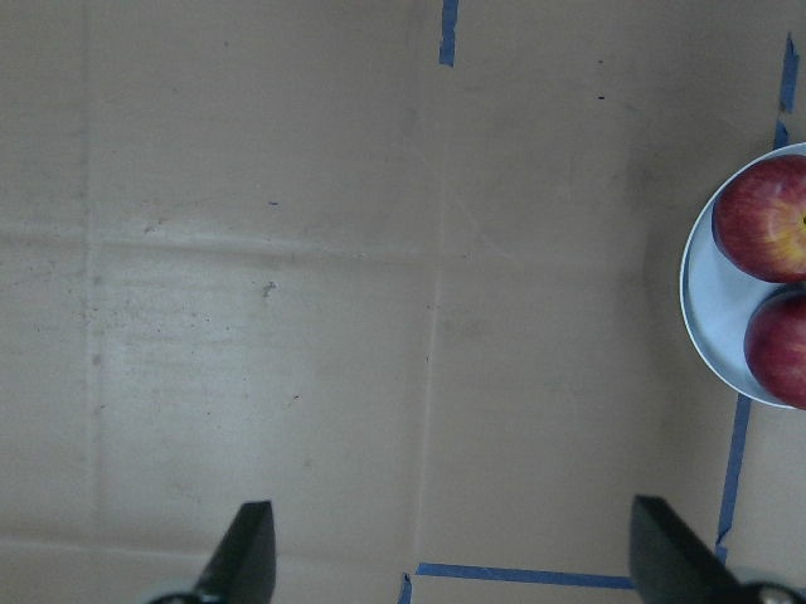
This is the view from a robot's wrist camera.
Input: Looking at the image, does the apple seen at (760, 210) sit to the right of the end effector? Write 1 for yes and 0 for no.
Output: 1
Input: Along the gripper's axis, how far is the apple seen at (760, 210) ahead of the jaws?
Output: 20 cm.
Input: Gripper frame: the apple seen at (760, 210)'s up/down offset from the tool axis?
Output: Up by 9 cm.
